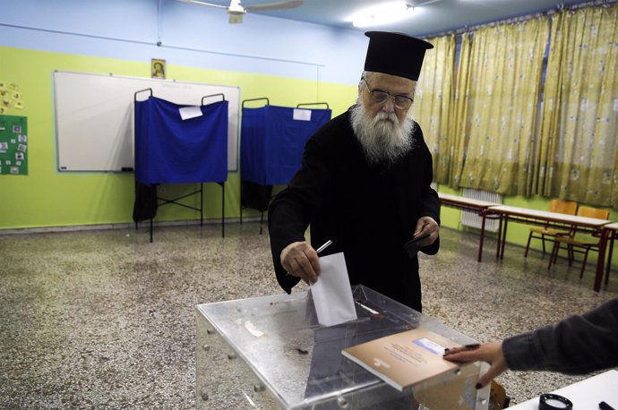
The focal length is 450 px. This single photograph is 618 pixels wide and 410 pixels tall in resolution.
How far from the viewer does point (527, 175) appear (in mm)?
5555

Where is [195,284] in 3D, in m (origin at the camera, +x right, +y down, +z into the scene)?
(-0.95, 0.66, 3.72)

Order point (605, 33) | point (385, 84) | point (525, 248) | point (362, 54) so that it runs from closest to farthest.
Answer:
point (385, 84)
point (605, 33)
point (525, 248)
point (362, 54)

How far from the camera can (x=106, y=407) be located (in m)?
2.00

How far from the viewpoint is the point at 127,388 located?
215cm

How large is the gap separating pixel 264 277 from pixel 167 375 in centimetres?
175

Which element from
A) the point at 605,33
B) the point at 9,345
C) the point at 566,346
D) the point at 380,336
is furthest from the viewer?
the point at 605,33

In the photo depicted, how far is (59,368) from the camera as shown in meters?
2.31

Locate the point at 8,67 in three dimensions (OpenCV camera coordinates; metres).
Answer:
(-3.35, -1.53, 4.97)

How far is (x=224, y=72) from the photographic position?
6.16 metres

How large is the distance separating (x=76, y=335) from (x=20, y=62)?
3800mm

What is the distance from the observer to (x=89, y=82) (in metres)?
5.34

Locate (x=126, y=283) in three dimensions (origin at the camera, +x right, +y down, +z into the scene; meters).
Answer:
(-1.51, 0.65, 3.68)

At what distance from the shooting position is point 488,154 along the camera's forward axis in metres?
5.99

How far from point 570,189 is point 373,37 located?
4.63 metres

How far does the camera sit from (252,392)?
87 centimetres

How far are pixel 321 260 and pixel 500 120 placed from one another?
5.48 metres

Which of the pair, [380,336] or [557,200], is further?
[557,200]

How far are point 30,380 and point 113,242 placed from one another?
2990 mm

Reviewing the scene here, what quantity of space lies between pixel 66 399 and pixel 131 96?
4.35 m

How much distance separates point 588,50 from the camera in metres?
4.87

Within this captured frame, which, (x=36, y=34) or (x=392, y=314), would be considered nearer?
(x=392, y=314)
